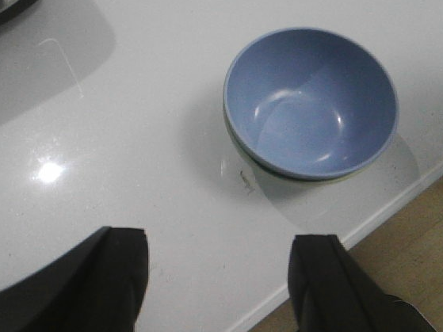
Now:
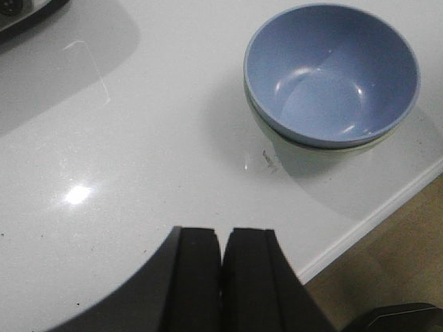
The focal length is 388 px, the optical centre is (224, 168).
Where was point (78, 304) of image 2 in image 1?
hidden
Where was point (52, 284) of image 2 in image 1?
hidden
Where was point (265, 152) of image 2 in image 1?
[242, 172]
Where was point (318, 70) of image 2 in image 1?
[298, 93]
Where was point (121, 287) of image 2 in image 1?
on the gripper
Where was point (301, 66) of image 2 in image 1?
[281, 88]
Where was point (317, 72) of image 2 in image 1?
[297, 95]
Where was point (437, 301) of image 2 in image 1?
[402, 292]
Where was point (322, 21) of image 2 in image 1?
[304, 44]
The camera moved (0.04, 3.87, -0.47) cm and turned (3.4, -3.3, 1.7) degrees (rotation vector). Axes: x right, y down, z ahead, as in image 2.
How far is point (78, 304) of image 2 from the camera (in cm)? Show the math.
Same point in image 1: hidden, so can't triangulate
Depth by eye: about 30.4 cm
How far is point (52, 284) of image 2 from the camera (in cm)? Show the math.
Same point in image 1: hidden, so can't triangulate
Depth by eye: about 31.1 cm
